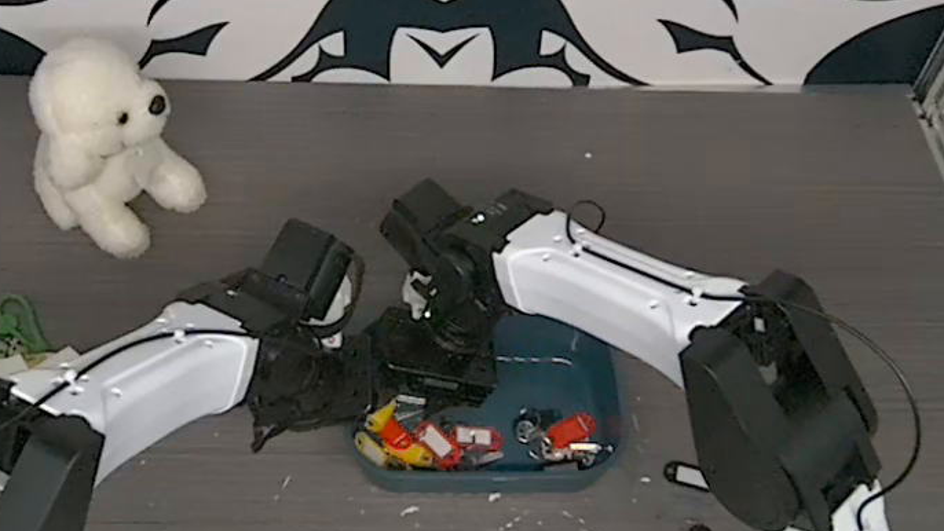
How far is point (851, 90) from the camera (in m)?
1.260
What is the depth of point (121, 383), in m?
0.555
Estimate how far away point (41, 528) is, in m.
0.470
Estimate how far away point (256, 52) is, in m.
1.229
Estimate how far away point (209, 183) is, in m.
1.119
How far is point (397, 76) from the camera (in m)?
1.252
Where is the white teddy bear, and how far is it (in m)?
(99, 120), 0.955 m
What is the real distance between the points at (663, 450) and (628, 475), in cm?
4.5
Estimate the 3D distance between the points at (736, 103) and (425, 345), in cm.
59.8
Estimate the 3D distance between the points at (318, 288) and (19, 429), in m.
0.293
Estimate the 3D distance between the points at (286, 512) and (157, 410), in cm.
38.1
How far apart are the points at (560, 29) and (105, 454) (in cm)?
84.2
